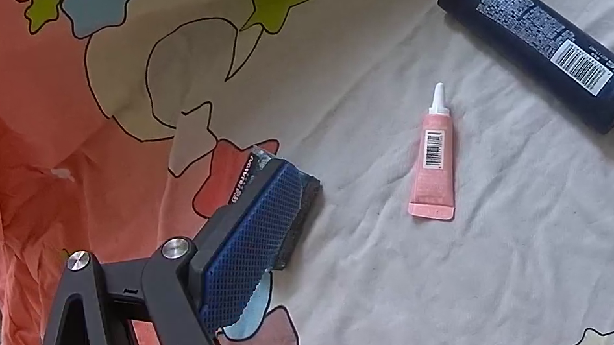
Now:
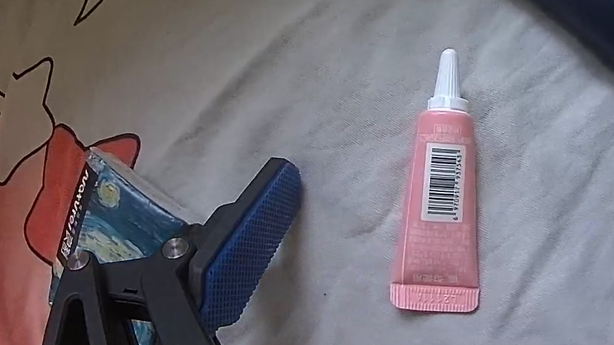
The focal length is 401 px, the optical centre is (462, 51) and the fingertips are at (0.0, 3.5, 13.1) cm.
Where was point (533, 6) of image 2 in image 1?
[494, 53]
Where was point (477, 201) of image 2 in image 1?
[454, 159]
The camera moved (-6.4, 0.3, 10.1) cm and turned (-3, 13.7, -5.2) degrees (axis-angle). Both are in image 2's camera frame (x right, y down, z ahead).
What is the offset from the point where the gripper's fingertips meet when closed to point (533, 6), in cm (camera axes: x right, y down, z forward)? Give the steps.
Match in image 1: (494, 53)
Lens distortion: small
With the camera's turn undone = (494, 53) rotated by (3, -13.7, 5.2) degrees = (398, 30)
Disparity in x = 398 - 533 = -135 px
Pixels from centre = 398 - 462 = -64 px
Depth = (focal length * move right - pixels from centre * move ahead) / disparity = (401 * (-6.4) - (-64) * 10.1) / (-135) = (-2566.4 - (-646.4)) / (-135) = -1920 / (-135) = 14.2 cm
Right of the camera = (x - centre x) * depth / focal length = (533 - 462) * 14.2 / 401 = 2.5 cm
Down from the camera = (y - centre y) * depth / focal length = (6 - 51) * 14.2 / 401 = -1.6 cm
From the fingertips = (right, down, depth) - fingertips = (2.5, -1.6, 14.2) - (0.0, 3.5, 13.1) = (2.5, -5.1, 1.1) cm
Is that point where the fingertips would close? no
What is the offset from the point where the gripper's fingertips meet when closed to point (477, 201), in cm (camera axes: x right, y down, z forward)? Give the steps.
Match in image 1: (454, 159)
Lens distortion: small
With the camera's turn undone = (454, 159) rotated by (3, -13.7, 5.2) degrees = (347, 135)
Disparity in x = 347 - 477 = -130 px
Pixels from centre = 347 - 462 = -115 px
Depth = (focal length * move right - pixels from centre * move ahead) / disparity = (401 * (-6.4) - (-115) * 10.1) / (-130) = (-2566.4 - (-1161.5)) / (-130) = -1404.9 / (-130) = 10.8 cm
Right of the camera ~ 0.4 cm
Down from the camera ~ 4.3 cm
From the fingertips = (right, down, depth) - fingertips = (0.4, 4.3, 10.8) - (0.0, 3.5, 13.1) = (0.4, 0.8, -2.3) cm
Is that point where the fingertips would close? yes
